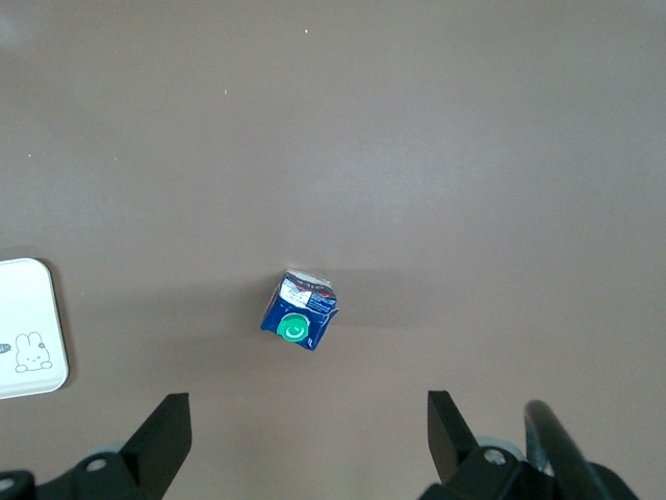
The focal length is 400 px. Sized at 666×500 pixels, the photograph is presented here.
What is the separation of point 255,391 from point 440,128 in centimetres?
52.2

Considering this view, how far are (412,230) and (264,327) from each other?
0.302m

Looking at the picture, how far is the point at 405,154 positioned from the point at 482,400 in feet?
1.405

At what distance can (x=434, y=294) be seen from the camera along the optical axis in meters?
0.659

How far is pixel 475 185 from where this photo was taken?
2.116 ft

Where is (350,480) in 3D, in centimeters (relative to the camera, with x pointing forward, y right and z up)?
(68.4, 2.5, -39.1)

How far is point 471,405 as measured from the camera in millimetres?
675

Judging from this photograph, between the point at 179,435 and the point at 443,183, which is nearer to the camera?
the point at 179,435

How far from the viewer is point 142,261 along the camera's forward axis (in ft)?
2.124

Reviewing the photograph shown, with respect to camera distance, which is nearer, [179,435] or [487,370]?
[179,435]

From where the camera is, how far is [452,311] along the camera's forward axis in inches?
26.03

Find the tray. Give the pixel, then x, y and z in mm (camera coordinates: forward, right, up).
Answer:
[26, 333], at (648, -502, -134)

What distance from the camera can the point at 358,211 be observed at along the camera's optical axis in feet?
2.120

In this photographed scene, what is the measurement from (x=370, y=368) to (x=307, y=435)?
158 millimetres

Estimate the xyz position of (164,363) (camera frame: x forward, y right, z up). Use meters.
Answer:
(0.661, -0.281, -0.184)

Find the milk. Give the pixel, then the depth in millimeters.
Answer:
[299,323], 449 millimeters

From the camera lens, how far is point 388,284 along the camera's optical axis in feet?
2.153

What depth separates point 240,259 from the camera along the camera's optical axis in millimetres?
650
